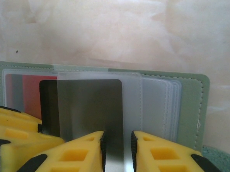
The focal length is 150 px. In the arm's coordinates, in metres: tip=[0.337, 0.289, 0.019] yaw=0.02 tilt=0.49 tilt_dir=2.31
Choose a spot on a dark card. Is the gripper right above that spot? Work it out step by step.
Dark card: at (91, 103)
Spot straight below the gripper: (119, 138)
Gap right in the picture ≈ -0.018 m
Gap up in the picture ≈ 0.021 m
Picture right, in the arm's axes = (cos(yaw), sin(yaw)) = (cos(0.02), sin(0.02)) = (1.000, 0.020)
Picture up, in the arm's axes = (-sin(yaw), cos(yaw)) = (-0.020, 1.000)
Move = gap right × picture right + gap up × picture up = -0.018 × (1.000, 0.020) + 0.021 × (-0.020, 1.000) = (-0.018, 0.021) m
Target = tip + move = (0.337, 0.289) + (-0.018, 0.021) = (0.319, 0.310) m
Distance to move = √((-0.018)² + 0.021²) = 0.028 m
Lined up (within 0.02 m)? 0.028 ≥ 0.02, so no
